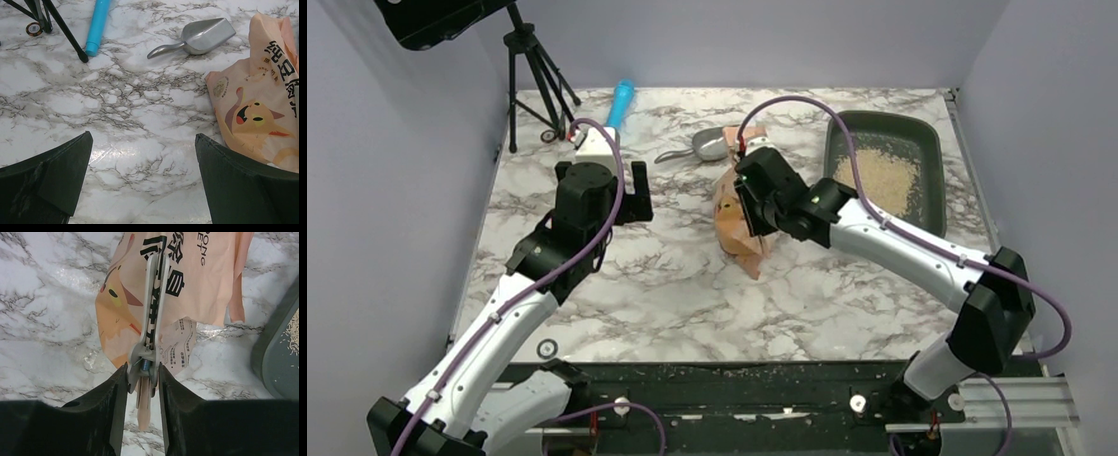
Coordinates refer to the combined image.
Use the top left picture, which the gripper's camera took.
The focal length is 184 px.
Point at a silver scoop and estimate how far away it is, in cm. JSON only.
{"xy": [201, 37], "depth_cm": 44.8}
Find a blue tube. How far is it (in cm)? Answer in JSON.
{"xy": [97, 26], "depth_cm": 42.2}
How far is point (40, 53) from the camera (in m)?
0.426
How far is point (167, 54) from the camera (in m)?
0.449
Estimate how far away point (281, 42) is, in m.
0.289
